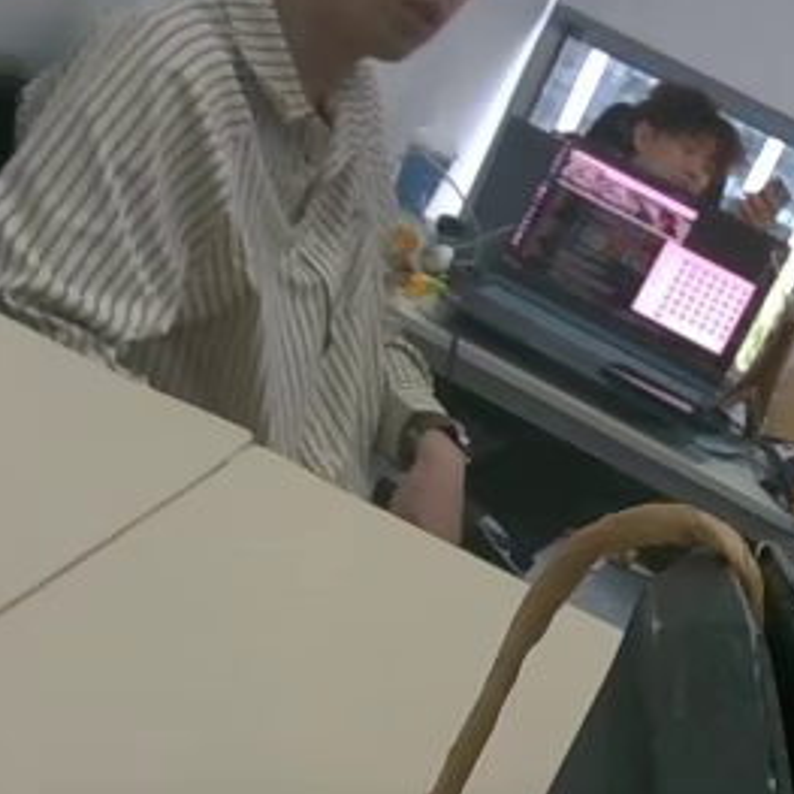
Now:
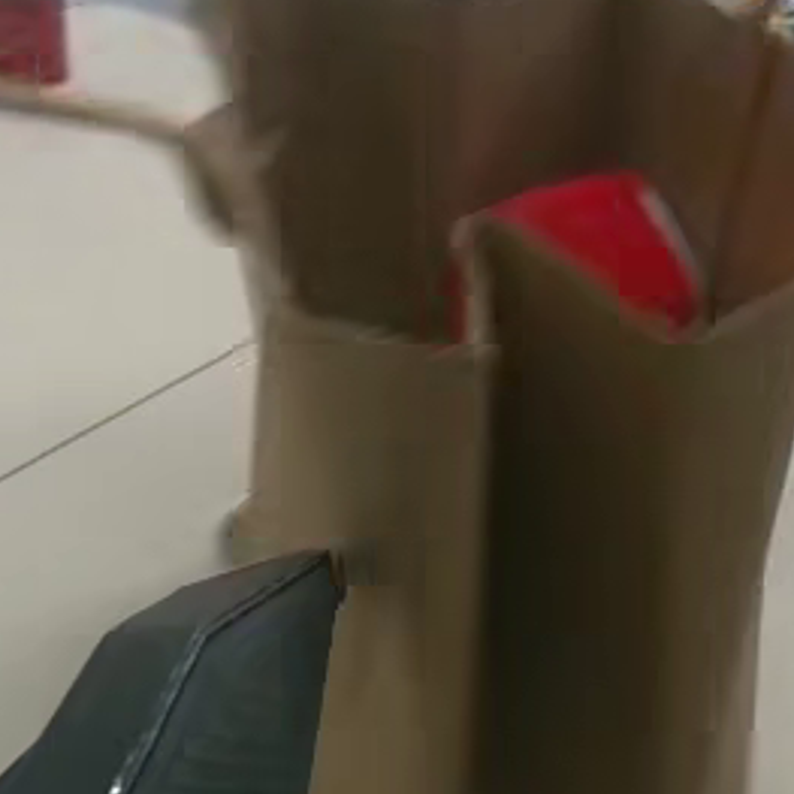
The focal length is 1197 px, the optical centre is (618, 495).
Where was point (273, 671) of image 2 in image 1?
on the gripper
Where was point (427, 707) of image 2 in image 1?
moved
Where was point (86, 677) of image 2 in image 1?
on the gripper
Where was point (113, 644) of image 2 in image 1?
on the gripper
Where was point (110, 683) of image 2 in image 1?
on the gripper
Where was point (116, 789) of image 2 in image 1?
on the gripper
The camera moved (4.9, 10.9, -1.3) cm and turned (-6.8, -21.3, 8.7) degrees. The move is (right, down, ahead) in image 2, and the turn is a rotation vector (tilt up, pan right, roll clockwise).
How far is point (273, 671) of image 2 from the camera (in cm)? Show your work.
In image 1: it moves with the camera, so can't triangulate
Depth ≈ 8.2 cm
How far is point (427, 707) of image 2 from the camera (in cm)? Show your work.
In image 1: it moved, so can't triangulate
Depth ≈ 11.5 cm
